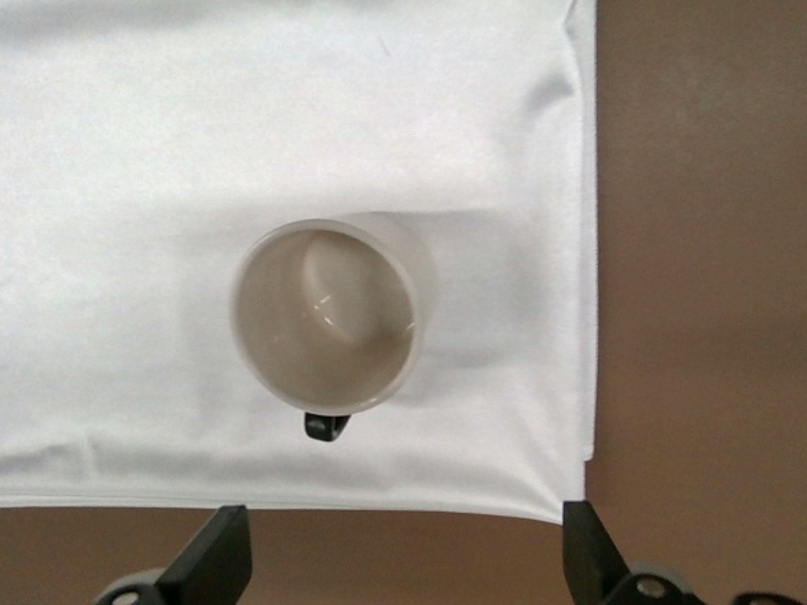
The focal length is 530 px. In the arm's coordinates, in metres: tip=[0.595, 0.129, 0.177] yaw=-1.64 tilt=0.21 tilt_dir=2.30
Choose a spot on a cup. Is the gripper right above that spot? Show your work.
Cup: at (334, 293)
Spot straight below the gripper: (463, 342)
Error right in the picture ~ -0.080 m
Error up in the picture ~ 0.029 m
Picture right, in the arm's axes = (cos(yaw), sin(yaw)) = (cos(-1.64), sin(-1.64)) = (-0.069, -0.998)
Picture up, in the arm's axes = (-sin(yaw), cos(yaw)) = (0.998, -0.069)
Move = error right * picture right + error up * picture up = -0.080 * (-0.069, -0.998) + 0.029 * (0.998, -0.069) = (0.034, 0.078) m
New position = tip + move = (0.595, 0.129) + (0.034, 0.078) = (0.629, 0.207) m
Distance to move = sqrt(0.034**2 + 0.078**2) = 0.085 m
Lined up (within 0.02 m)? 0.085 >= 0.02, so no
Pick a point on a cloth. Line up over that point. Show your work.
Cloth: at (182, 121)
Spot straight below the gripper: (463, 342)
Error right in the picture ~ -0.171 m
Error up in the picture ~ 0.132 m
Picture right, in the arm's axes = (cos(yaw), sin(yaw)) = (cos(-1.64), sin(-1.64)) = (-0.069, -0.998)
Picture up, in the arm's axes = (-sin(yaw), cos(yaw)) = (0.998, -0.069)
Move = error right * picture right + error up * picture up = -0.171 * (-0.069, -0.998) + 0.132 * (0.998, -0.069) = (0.144, 0.162) m
New position = tip + move = (0.595, 0.129) + (0.144, 0.162) = (0.739, 0.291) m
Distance to move = sqrt(0.144**2 + 0.162**2) = 0.217 m
Already lined up (within 0.02 m)? 0.217 >= 0.02, so no
